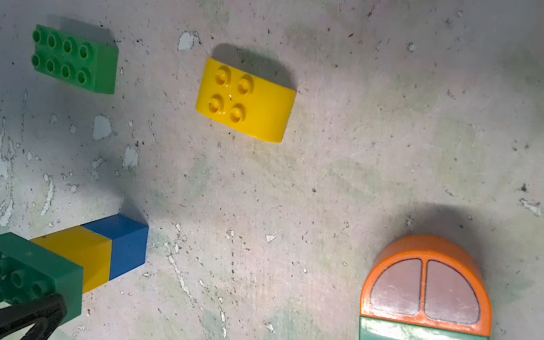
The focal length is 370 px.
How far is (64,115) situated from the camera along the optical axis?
0.321 m

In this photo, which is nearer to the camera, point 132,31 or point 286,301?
point 286,301

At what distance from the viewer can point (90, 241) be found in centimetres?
24.5

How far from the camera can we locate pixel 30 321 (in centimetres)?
18.3

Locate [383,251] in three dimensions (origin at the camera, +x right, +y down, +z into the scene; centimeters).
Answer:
(6.3, 4.3, 20.6)

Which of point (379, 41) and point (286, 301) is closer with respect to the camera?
point (379, 41)

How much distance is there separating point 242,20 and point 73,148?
0.600 feet

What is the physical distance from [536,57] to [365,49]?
8.1 centimetres

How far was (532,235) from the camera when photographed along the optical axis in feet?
0.620

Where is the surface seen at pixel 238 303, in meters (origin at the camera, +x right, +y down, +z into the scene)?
(-0.025, 0.092, 0.265)

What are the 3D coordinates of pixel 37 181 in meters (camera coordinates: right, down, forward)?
(-0.217, 0.011, 0.343)

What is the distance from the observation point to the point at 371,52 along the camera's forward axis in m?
0.215

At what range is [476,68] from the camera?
0.195 metres

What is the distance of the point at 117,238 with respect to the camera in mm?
258

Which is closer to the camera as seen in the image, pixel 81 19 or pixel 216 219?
pixel 216 219

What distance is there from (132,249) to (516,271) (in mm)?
248

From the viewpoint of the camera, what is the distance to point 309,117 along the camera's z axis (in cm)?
23.2

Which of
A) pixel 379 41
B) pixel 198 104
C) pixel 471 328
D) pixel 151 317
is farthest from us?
pixel 151 317

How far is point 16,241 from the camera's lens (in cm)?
22.4

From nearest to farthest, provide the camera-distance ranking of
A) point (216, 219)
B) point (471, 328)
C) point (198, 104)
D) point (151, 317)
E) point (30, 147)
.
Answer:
point (471, 328) < point (198, 104) < point (216, 219) < point (151, 317) < point (30, 147)

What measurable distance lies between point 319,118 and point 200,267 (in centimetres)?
13.6

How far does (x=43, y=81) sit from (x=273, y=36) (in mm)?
215

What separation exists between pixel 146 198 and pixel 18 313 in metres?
0.125
